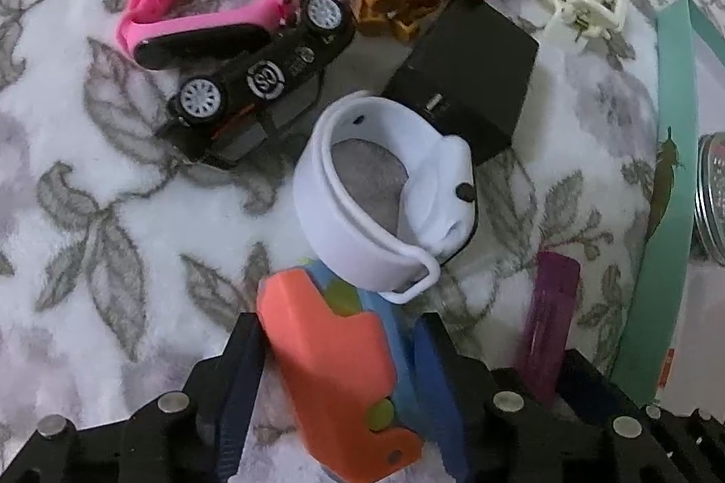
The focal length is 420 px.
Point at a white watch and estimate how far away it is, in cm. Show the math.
Pixel: (436, 215)
Opposite edges: (303, 152), (464, 244)
Span in pixels = √((464 - 303)² + (244 - 152)²) = 185 px
Real span ≈ 4.9 cm
Depth = focal length · real span / span in pixels = 420 · 4.9 / 185 = 11.1 cm
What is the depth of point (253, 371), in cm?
10.4
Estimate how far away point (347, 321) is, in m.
0.109
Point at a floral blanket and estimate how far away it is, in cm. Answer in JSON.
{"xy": [5, 249], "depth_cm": 11.1}
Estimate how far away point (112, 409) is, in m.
0.112
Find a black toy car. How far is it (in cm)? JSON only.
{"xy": [226, 112], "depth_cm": 10.3}
